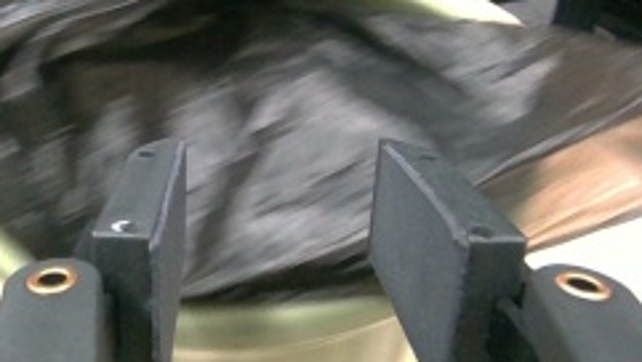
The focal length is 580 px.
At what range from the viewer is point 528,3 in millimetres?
1650

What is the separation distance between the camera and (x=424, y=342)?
3.53 inches

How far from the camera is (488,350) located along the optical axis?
0.08 metres

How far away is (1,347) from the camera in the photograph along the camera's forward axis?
55 millimetres

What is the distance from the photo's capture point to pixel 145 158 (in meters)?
0.10

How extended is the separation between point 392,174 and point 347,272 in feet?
0.23

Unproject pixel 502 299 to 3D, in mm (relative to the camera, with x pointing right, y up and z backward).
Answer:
(22, -15, -79)

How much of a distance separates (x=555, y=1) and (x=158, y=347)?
1780mm

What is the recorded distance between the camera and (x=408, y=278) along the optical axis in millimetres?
95

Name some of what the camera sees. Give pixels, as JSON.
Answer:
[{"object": "bin", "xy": [286, 352]}, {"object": "bag", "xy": [299, 129]}]

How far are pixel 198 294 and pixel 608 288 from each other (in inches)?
4.35

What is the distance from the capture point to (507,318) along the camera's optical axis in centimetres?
7.7

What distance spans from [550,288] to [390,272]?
0.111ft

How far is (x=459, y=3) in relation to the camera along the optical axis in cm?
69.8

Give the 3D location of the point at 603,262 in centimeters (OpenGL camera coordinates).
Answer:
(18.1, -5.2, -41.8)

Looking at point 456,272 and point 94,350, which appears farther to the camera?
point 456,272
